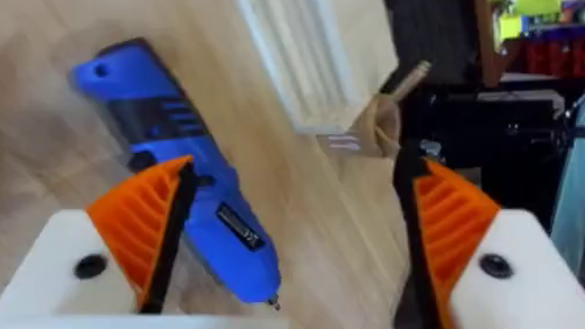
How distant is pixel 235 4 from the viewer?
0.34 m

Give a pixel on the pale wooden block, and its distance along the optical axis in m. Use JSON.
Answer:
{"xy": [289, 51], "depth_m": 0.343}

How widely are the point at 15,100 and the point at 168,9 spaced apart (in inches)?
4.62

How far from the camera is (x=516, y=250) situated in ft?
0.40

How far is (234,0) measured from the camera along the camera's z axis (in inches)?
13.15

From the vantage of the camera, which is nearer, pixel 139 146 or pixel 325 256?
pixel 139 146

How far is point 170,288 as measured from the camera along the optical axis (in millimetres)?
293

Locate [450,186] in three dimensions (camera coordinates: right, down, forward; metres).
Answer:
(0.057, 0.008, 0.156)

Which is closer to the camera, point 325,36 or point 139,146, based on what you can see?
point 139,146

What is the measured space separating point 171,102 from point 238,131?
3.99 inches

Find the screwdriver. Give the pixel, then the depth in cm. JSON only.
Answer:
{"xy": [138, 96], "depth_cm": 23.4}

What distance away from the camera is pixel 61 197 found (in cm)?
23.7

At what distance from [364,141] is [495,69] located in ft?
3.41

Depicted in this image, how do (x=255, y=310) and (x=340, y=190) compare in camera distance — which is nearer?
(x=255, y=310)

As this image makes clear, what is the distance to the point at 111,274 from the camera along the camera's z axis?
116 mm

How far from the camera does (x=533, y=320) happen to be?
0.10m

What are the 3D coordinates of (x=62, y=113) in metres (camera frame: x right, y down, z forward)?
(-0.129, -0.029, 0.236)

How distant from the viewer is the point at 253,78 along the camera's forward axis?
13.95 inches

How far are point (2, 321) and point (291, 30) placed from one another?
0.928ft
